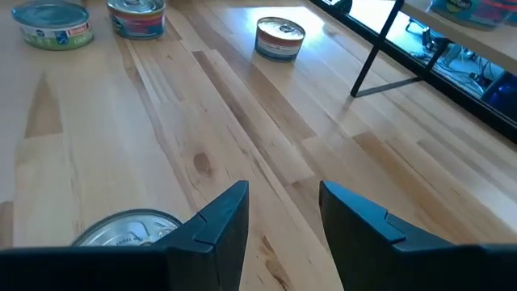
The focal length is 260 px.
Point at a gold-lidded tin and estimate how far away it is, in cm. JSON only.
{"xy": [137, 15], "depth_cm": 38.9}
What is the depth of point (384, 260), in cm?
6.1
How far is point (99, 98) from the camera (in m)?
0.309
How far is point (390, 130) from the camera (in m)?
0.380
